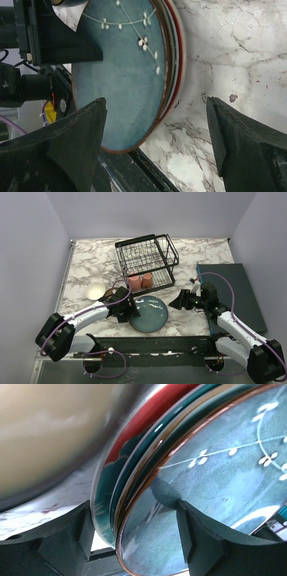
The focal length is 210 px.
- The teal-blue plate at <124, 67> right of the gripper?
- No
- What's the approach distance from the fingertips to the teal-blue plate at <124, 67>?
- 3.7 in
